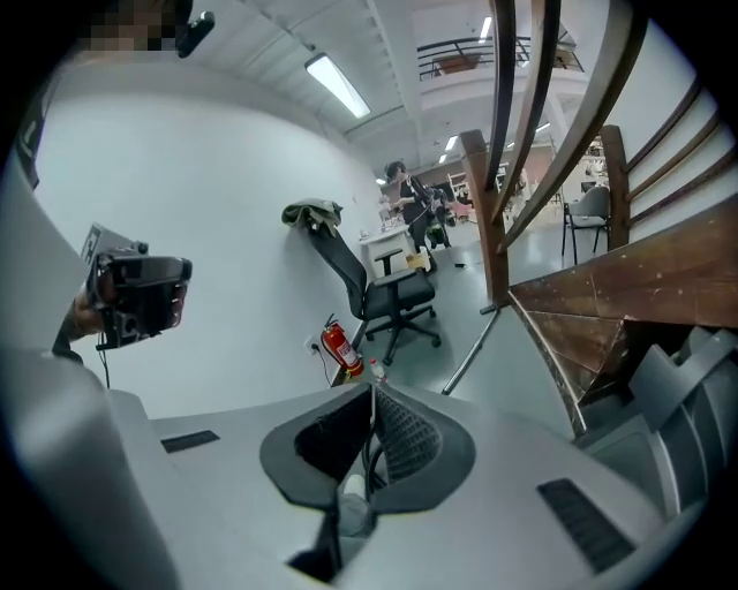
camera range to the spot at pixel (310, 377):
1.03 meters
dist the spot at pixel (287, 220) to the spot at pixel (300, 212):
0.09 meters
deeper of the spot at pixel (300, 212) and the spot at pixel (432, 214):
The spot at pixel (432, 214)
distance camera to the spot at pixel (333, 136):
2.12 meters
